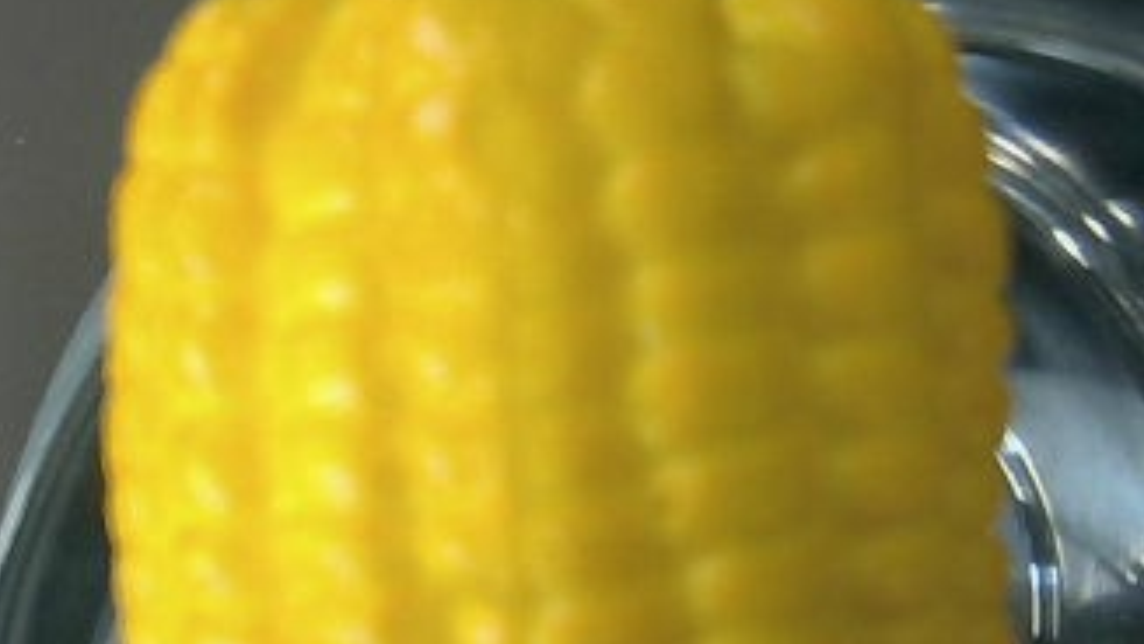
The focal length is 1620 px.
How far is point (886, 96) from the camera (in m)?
0.09
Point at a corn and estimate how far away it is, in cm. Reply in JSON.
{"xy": [561, 320], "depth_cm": 8.2}
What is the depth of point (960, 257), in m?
0.09
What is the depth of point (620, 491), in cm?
8.2
